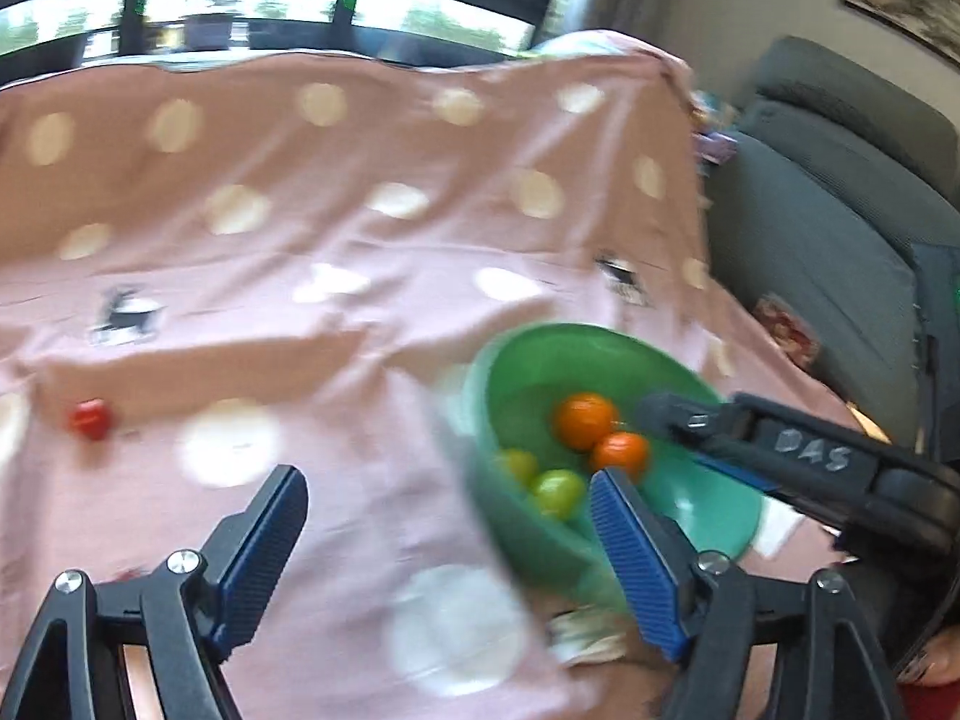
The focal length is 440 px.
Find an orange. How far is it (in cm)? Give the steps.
Pixel: (585, 421)
Opposite edges: (561, 441), (606, 398)
Size in pixels = sqrt((606 - 561)^2 + (441 - 398)^2) = 62 px
Physical size: about 4.5 cm
Distance from the camera = focal length * physical size / size in pixels = 440 * 4.5 / 62 = 31.9 cm
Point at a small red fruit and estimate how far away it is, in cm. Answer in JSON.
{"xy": [90, 419], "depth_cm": 21.6}
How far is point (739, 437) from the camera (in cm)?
10.6
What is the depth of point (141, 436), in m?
0.240
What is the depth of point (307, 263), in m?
0.420
